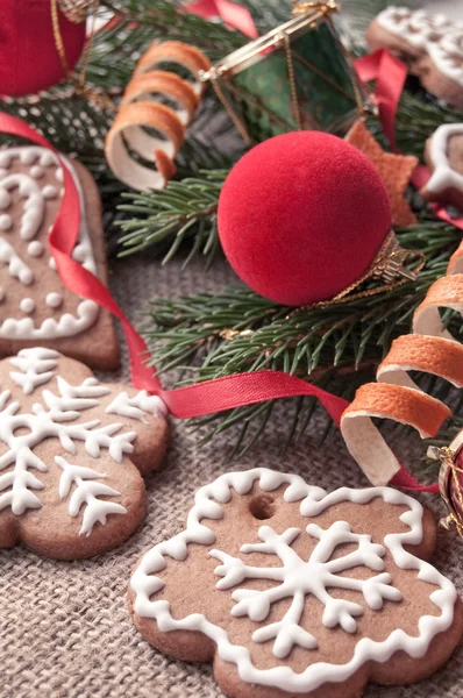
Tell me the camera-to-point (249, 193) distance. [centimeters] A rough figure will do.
32cm.
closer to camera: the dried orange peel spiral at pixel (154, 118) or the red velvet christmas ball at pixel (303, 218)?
The red velvet christmas ball.
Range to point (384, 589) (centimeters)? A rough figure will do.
30cm.
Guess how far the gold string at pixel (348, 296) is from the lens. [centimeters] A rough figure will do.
34cm.
